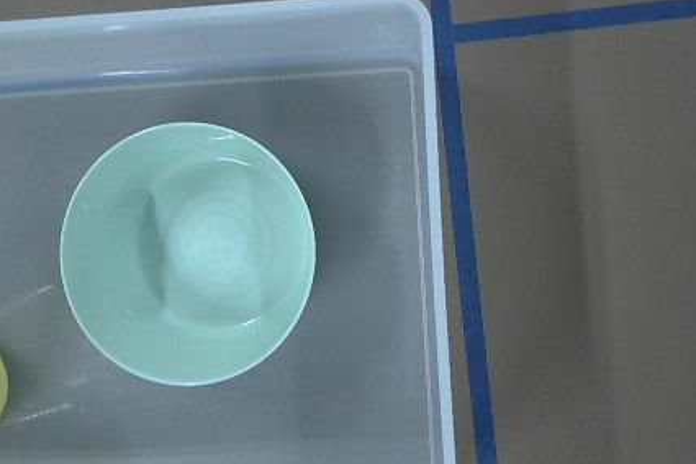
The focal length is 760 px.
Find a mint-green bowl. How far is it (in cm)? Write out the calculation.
Location: (190, 240)
Edges: (187, 123), (187, 384)
Size in the image = 384 - 123 = 261 px
Physical size ~ 12.1 cm
Depth = focal length * physical size / size in the image = 760 * 12.1 / 261 = 35.2 cm
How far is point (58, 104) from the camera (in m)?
0.398
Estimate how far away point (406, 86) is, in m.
0.385
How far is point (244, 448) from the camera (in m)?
0.384
